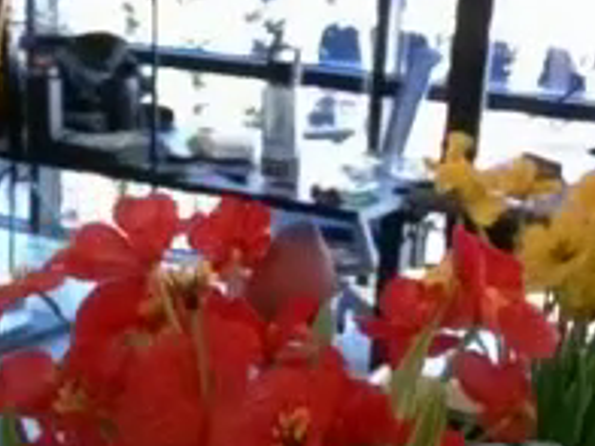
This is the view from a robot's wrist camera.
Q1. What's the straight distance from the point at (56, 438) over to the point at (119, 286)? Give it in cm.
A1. about 5.2 cm

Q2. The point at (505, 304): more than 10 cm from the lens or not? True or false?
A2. true

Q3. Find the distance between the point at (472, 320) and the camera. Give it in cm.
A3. about 28.6 cm

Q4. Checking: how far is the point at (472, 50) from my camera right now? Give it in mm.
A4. about 1148 mm

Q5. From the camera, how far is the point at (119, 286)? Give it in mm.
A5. about 242 mm

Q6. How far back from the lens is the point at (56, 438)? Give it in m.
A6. about 0.265 m

